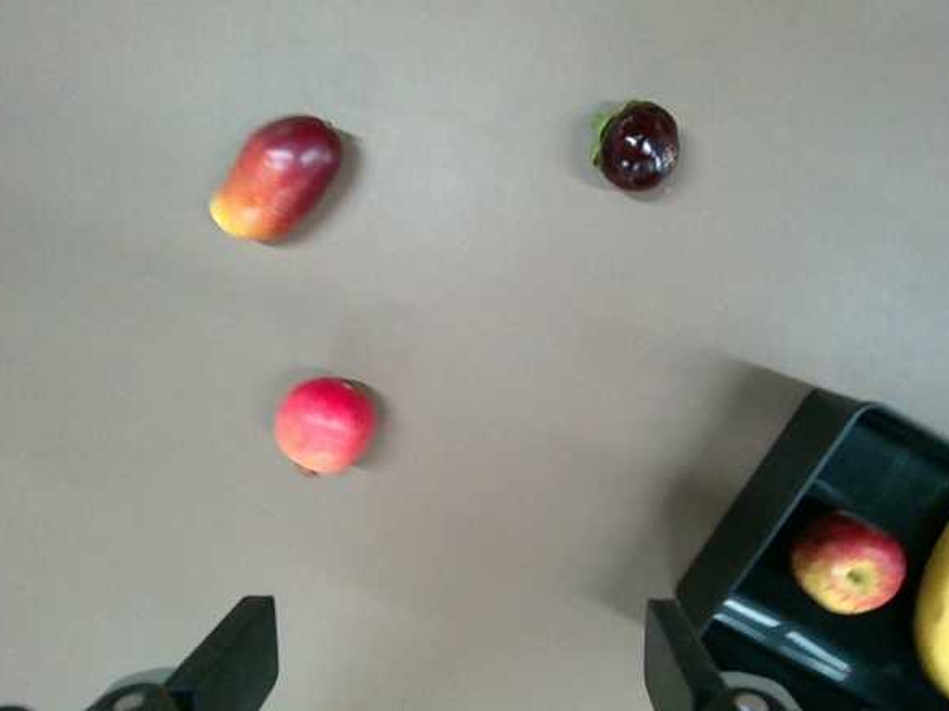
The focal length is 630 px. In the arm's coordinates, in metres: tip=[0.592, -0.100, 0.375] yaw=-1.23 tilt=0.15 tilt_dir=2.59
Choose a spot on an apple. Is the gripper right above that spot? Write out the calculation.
Apple: at (847, 564)
Spot straight below the gripper: (540, 385)
Offset right in the picture ≈ 0.234 m
Offset up in the picture ≈ -0.127 m
Picture right, in the arm's axes = (cos(yaw), sin(yaw)) = (cos(-1.23), sin(-1.23)) = (0.334, -0.942)
Picture up, in the arm's axes = (-sin(yaw), cos(yaw)) = (0.942, 0.334)
Move = offset right × picture right + offset up × picture up = 0.234 × (0.334, -0.942) + (-0.127) × (0.942, 0.334) = (-0.041, -0.263) m
Goal = tip + move = (0.592, -0.100) + (-0.041, -0.263) = (0.551, -0.363) m
Length of the move = √((-0.041)² + (-0.263)²) = 0.266 m
Lined up (within 0.02 m)? 0.266 ≥ 0.02, so no
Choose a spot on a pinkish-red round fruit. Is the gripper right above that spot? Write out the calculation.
Pinkish-red round fruit: at (327, 416)
Spot straight below the gripper: (540, 385)
Offset right in the picture ≈ -0.167 m
Offset up in the picture ≈ -0.013 m
Picture right, in the arm's axes = (cos(yaw), sin(yaw)) = (cos(-1.23), sin(-1.23)) = (0.334, -0.942)
Picture up, in the arm's axes = (-sin(yaw), cos(yaw)) = (0.942, 0.334)
Move = offset right × picture right + offset up × picture up = -0.167 × (0.334, -0.942) + (-0.013) × (0.942, 0.334) = (-0.068, 0.153) m
Goal = tip + move = (0.592, -0.100) + (-0.068, 0.153) = (0.524, 0.053) m
Length of the move = √((-0.068)² + 0.153²) = 0.167 m
Lined up (within 0.02 m)? 0.167 ≥ 0.02, so no
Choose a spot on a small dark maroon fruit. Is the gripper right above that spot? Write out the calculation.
Small dark maroon fruit: at (636, 149)
Spot straight below the gripper: (540, 385)
Offset right in the picture ≈ 0.072 m
Offset up in the picture ≈ 0.179 m
Picture right, in the arm's axes = (cos(yaw), sin(yaw)) = (cos(-1.23), sin(-1.23)) = (0.334, -0.942)
Picture up, in the arm's axes = (-sin(yaw), cos(yaw)) = (0.942, 0.334)
Move = offset right × picture right + offset up × picture up = 0.072 × (0.334, -0.942) + 0.179 × (0.942, 0.334) = (0.193, -0.008) m
Goal = tip + move = (0.592, -0.100) + (0.193, -0.008) = (0.785, -0.108) m
Length of the move = √(0.193² + (-0.008)²) = 0.193 m
Lined up (within 0.02 m)? 0.193 ≥ 0.02, so no
